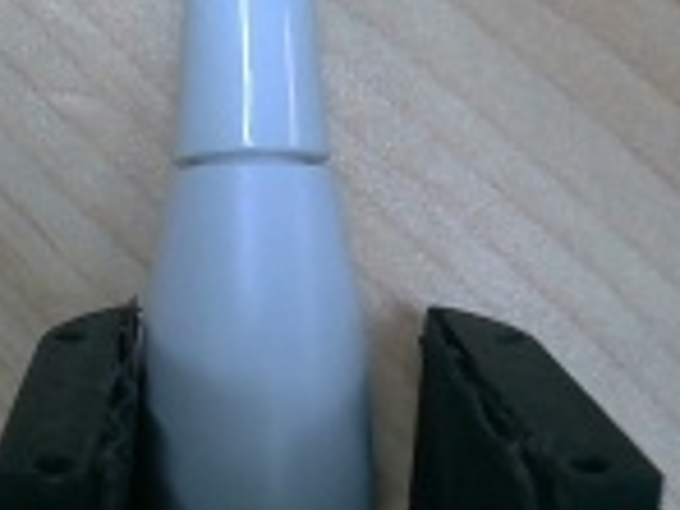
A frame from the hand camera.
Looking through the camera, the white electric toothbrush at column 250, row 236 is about 8.4 centimeters away.
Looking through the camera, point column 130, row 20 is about 11.1 centimeters away.
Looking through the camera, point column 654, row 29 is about 11.9 centimeters away.
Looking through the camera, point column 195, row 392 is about 8.3 centimeters away.
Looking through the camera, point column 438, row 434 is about 8.8 centimeters away.
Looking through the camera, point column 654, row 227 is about 11.8 centimeters away.
